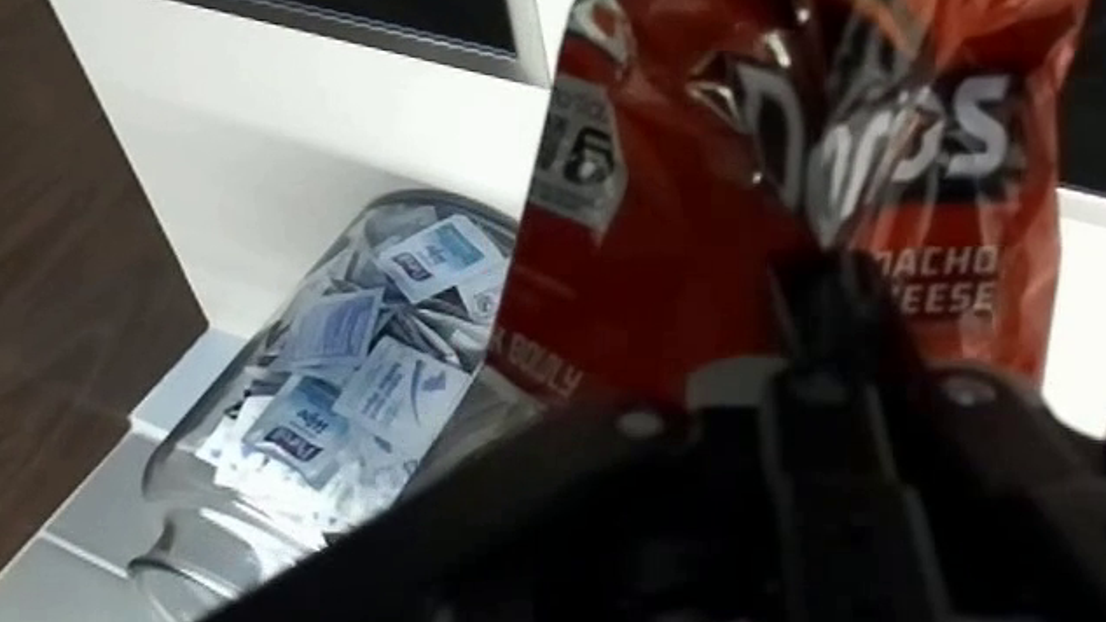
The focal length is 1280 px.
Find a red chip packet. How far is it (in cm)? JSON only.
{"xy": [823, 27], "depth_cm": 15.3}
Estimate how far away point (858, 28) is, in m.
0.15
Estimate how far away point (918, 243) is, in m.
0.17
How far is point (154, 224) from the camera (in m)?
0.98
